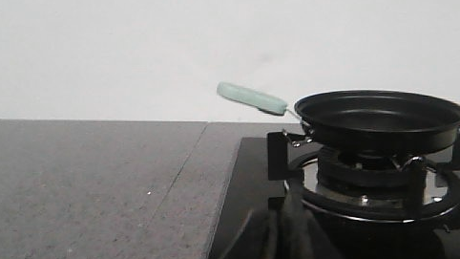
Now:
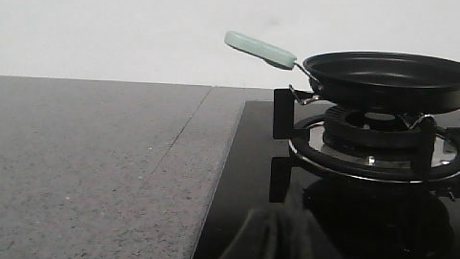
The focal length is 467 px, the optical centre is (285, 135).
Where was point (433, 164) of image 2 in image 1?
[425, 202]
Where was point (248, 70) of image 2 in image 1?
[243, 106]
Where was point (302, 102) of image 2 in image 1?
[294, 145]
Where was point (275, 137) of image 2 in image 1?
[270, 178]
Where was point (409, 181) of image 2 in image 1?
[402, 220]
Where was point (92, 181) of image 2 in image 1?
[93, 231]
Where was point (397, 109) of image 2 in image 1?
[387, 151]
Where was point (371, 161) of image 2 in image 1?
[365, 201]
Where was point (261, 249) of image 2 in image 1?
on the gripper
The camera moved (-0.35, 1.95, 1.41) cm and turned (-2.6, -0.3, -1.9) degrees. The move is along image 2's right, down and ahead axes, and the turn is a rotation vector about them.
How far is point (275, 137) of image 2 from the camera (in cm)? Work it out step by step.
Match in image 1: (270, 178)
Lens distortion: small
Corrected for the turn = (270, 178) rotated by (2.6, 0.3, 1.9) degrees = (271, 156)
Parallax in y = 156 − 137 = 19 px
Pixels from centre = 156 − 135 = 21 px
Depth = (focal length × move down − pixels from centre × move ahead) ÷ parallax = (467 × 1.95 − 21 × 1.41) ÷ 19 = (910.65 − 29.61) ÷ 19 = 881.04 ÷ 19 = 46.4 cm
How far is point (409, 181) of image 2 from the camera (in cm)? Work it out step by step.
Match in image 1: (402, 220)
Lens distortion: small
Corrected for the turn = (402, 220) rotated by (2.6, 0.3, 1.9) degrees = (401, 202)
Parallax in y = 202 − 181 = 21 px
Pixels from centre = 202 − 135 = 67 px
Depth = (focal length × move down − pixels from centre × move ahead) ÷ parallax = (467 × 1.95 − 67 × 1.41) ÷ 21 = (910.65 − 94.47) ÷ 21 = 816.18 ÷ 21 = 38.9 cm
